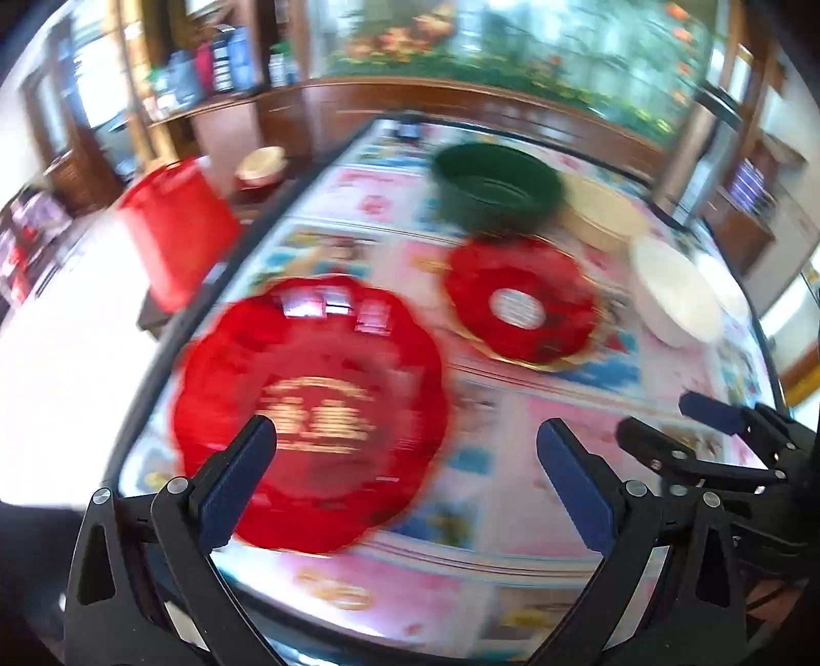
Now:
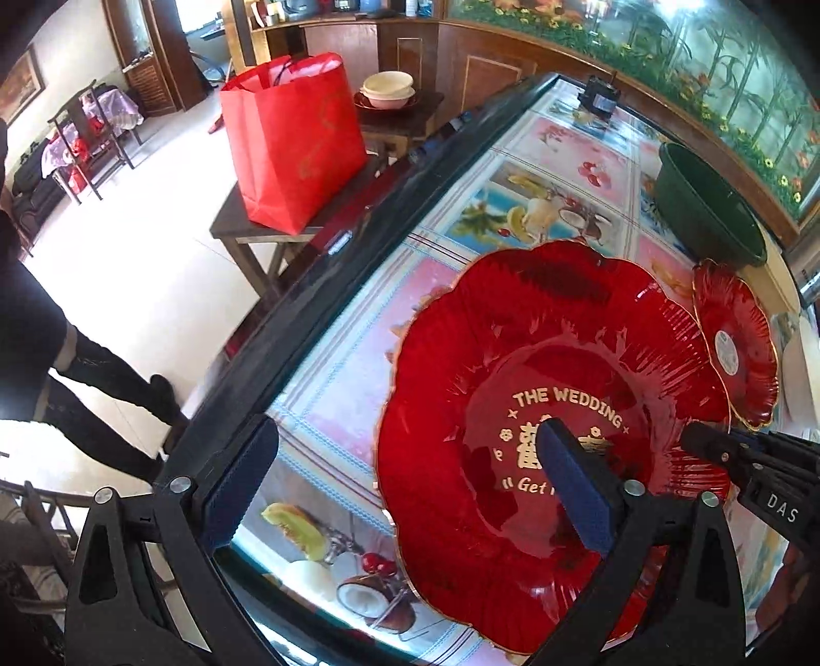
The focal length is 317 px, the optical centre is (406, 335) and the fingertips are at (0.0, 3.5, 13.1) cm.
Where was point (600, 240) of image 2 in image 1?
[365, 259]
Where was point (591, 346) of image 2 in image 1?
[315, 342]
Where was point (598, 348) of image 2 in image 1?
[321, 342]
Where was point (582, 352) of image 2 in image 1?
[308, 348]
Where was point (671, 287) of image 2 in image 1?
[436, 272]
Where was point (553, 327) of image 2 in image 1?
[285, 339]
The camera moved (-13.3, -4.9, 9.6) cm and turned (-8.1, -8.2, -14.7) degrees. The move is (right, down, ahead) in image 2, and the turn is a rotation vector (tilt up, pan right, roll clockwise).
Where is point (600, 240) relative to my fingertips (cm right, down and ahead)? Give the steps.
In image 1: (365, 259)
Lens distortion: too large to triangulate
Estimated depth ~ 21.1 cm
Right of the camera ~ 15.6 cm
Down from the camera ~ -7.6 cm
From the fingertips = (right, down, depth) - fingertips = (15.6, -7.6, 21.1) - (0.0, 3.5, 13.1) = (15.6, -11.1, 8.0) cm
Would the fingertips close on that exact spot? no
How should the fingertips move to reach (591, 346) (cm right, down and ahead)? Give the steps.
In image 1: (315, 342)
Lens distortion: too large to triangulate
Estimated depth ~ 14.9 cm
Right of the camera ~ 9.9 cm
Down from the camera ~ 0.6 cm
From the fingertips = (right, down, depth) - fingertips = (9.9, 0.6, 14.9) - (0.0, 3.5, 13.1) = (9.9, -2.9, 1.8) cm
Would the fingertips close on that exact spot? no
